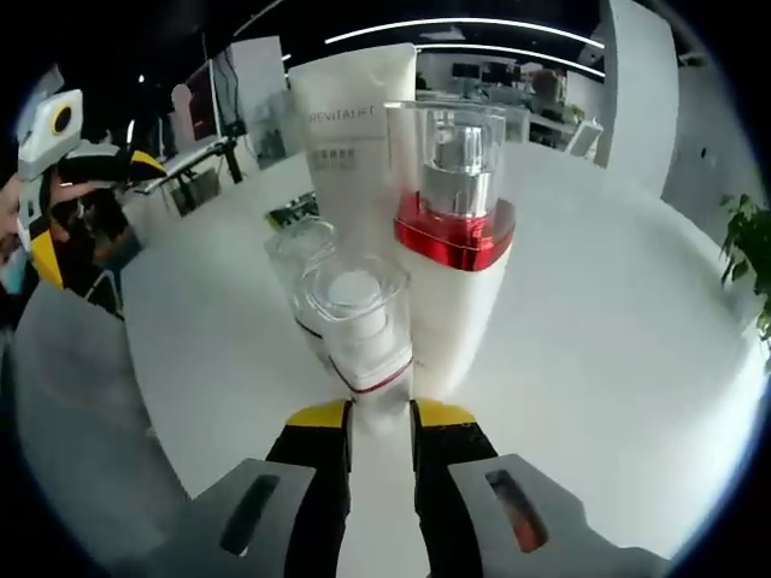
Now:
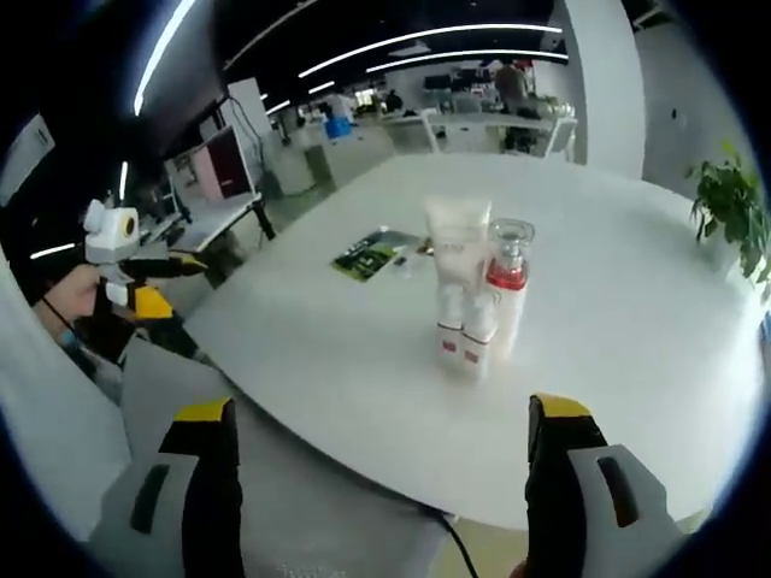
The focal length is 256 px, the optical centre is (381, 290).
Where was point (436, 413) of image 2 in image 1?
hidden
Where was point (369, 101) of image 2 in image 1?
hidden
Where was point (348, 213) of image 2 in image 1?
hidden
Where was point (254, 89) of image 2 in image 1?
[277, 48]
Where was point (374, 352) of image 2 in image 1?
[253, 334]
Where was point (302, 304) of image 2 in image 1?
[216, 258]
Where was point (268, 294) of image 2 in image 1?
[194, 243]
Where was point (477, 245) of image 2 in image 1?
[382, 147]
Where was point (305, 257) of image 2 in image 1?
[247, 206]
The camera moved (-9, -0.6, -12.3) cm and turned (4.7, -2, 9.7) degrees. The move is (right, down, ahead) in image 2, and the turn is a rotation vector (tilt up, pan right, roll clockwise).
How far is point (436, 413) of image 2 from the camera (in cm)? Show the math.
Same point in image 1: hidden, so can't triangulate
Estimated depth ≈ 25.1 cm
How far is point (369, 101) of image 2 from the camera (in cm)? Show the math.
Same point in image 1: hidden, so can't triangulate
Estimated depth ≈ 427.0 cm
